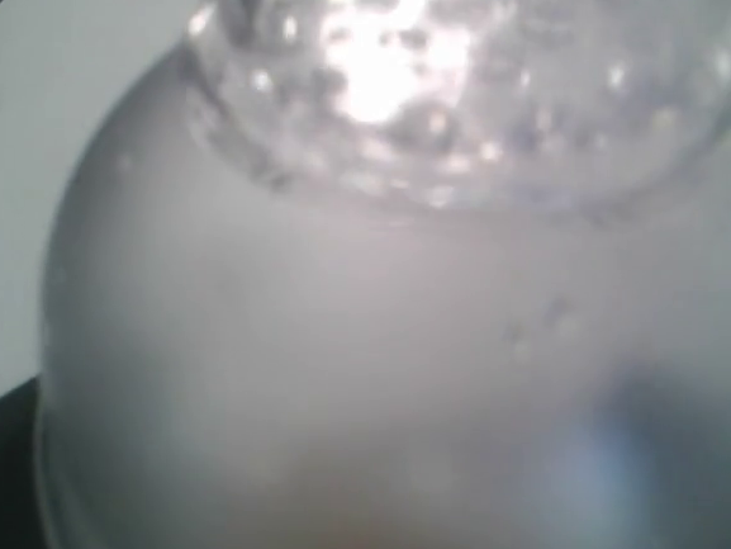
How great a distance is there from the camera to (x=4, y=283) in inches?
11.90

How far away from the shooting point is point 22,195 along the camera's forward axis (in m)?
0.351

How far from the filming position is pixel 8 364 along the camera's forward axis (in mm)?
269

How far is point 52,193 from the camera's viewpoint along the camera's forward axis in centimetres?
35.4

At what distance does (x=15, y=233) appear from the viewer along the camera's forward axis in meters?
0.328

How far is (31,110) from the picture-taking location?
1.366 feet
